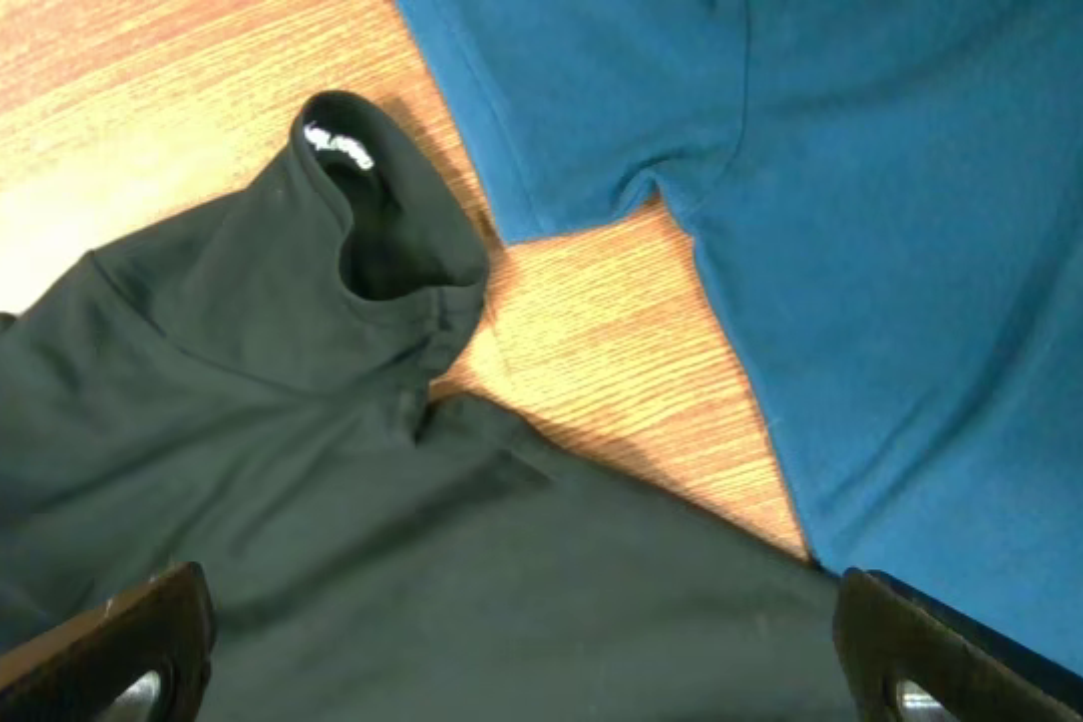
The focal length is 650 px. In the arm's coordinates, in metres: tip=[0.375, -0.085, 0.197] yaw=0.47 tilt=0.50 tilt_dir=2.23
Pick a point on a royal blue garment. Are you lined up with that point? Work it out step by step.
Royal blue garment: at (905, 221)
Spot straight below the gripper: (587, 462)
Gap right in the picture ~ 0.142 m
Gap up in the picture ~ 0.108 m
Picture right, in the arm's axes = (cos(yaw), sin(yaw)) = (cos(0.47), sin(0.47)) = (0.892, 0.453)
Picture up, in the arm's axes = (-sin(yaw), cos(yaw)) = (-0.453, 0.892)
Move = gap right * picture right + gap up * picture up = 0.142 * (0.892, 0.453) + 0.108 * (-0.453, 0.892) = (0.078, 0.161) m
Target = tip + move = (0.375, -0.085) + (0.078, 0.161) = (0.453, 0.076) m
Length of the move = sqrt(0.078**2 + 0.161**2) = 0.179 m
Lined up (within 0.02 m)? 0.179 >= 0.02, so no
